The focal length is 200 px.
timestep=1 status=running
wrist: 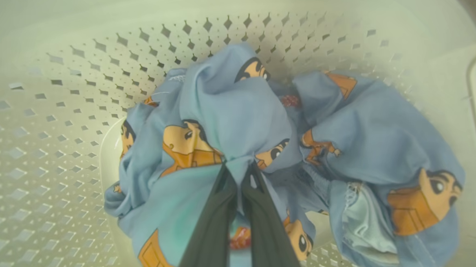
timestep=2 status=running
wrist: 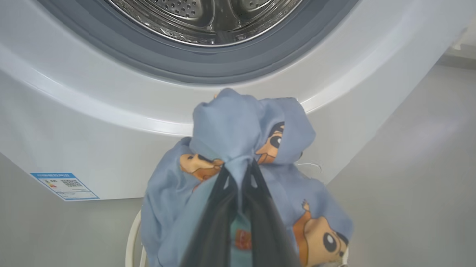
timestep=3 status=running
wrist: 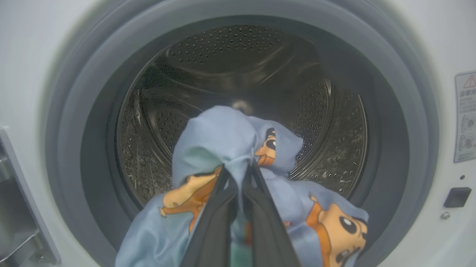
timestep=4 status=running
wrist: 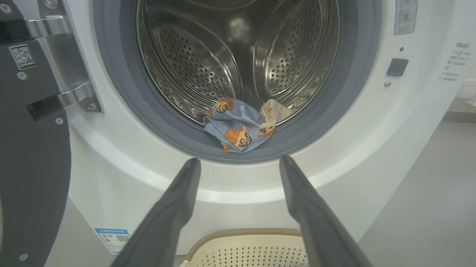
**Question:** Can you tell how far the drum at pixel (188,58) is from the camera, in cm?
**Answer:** 59.3 cm.

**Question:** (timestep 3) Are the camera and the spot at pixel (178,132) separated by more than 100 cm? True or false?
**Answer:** False.

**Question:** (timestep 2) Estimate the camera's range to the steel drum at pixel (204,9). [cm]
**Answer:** 51.3 cm.

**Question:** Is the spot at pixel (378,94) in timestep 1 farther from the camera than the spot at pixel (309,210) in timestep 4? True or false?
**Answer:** True.

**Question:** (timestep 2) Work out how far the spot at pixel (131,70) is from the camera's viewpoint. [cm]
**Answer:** 23.8 cm.

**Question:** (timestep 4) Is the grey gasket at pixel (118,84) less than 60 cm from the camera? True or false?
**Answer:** True.

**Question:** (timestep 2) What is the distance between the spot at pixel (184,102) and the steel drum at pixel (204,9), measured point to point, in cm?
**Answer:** 36.0 cm.

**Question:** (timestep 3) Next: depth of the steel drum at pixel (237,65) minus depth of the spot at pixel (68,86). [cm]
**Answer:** 31.0 cm.

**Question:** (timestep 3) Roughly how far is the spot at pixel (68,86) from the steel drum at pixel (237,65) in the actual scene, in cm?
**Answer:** 35.1 cm.

